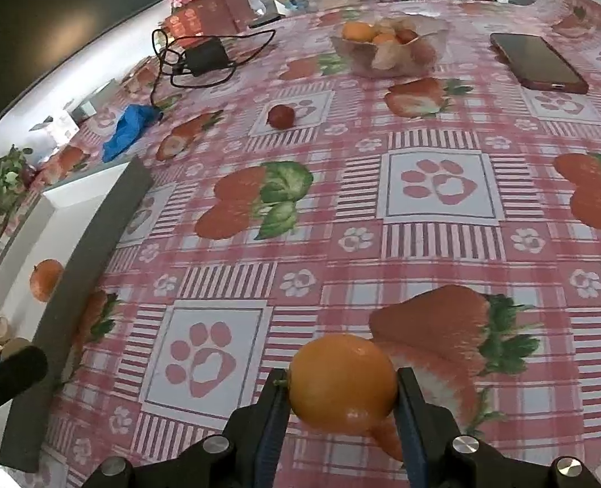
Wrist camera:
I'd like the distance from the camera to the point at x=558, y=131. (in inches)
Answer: 8.3
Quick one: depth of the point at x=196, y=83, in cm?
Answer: 51.1
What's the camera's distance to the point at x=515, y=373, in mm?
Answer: 123
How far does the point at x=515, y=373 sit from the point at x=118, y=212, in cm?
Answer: 31.2
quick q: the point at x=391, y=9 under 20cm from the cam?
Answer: no
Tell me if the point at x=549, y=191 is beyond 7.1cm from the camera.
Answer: yes
